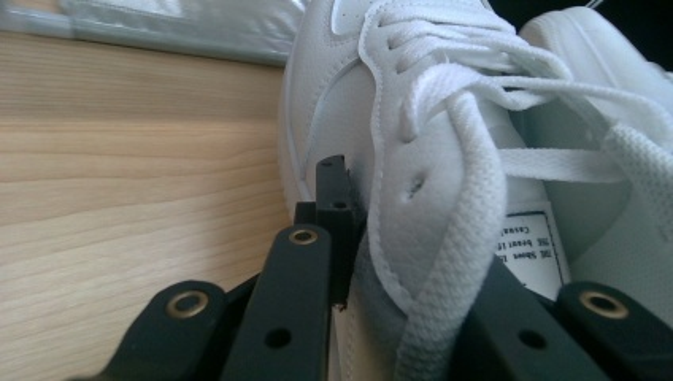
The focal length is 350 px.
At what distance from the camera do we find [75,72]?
17.5 cm

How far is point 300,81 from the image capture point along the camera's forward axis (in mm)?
145

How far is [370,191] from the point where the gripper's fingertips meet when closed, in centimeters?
1.9

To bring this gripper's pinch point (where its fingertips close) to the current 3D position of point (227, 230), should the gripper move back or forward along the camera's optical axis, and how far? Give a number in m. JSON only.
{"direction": "forward", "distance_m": 0.063}

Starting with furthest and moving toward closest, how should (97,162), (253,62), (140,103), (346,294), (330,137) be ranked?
1. (253,62)
2. (140,103)
3. (97,162)
4. (330,137)
5. (346,294)

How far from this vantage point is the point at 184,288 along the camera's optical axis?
0.07m

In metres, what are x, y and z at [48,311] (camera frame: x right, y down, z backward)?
(-0.104, 0.044, -0.123)

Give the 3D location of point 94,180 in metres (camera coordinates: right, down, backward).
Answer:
(-0.109, -0.005, -0.154)

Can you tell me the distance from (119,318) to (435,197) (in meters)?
0.13

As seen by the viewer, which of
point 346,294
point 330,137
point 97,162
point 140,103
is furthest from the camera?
point 140,103

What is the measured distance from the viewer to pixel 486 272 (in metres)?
0.06

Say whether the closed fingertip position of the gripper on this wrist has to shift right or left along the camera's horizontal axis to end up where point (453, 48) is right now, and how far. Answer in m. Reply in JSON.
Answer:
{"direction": "right", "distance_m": 0.025}

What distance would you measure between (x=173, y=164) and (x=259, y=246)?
0.06 m

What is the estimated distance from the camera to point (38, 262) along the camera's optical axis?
129 mm

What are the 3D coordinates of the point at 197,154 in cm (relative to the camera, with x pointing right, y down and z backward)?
(-7.6, -2.0, -18.8)

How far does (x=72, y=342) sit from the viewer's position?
0.12 m

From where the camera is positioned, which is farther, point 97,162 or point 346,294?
point 97,162

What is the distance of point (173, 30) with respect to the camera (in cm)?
22.1

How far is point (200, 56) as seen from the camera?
0.23m

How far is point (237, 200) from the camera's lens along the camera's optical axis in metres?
0.19

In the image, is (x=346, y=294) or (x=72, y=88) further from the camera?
(x=72, y=88)

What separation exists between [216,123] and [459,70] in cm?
15.5

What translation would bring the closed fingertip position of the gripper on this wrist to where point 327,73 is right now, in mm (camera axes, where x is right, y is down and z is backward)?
(-13, -46, -17)

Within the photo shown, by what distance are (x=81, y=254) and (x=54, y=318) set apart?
2.5cm

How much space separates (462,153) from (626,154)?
0.158 feet

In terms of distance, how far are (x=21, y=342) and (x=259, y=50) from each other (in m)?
0.21

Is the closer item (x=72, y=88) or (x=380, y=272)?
(x=380, y=272)
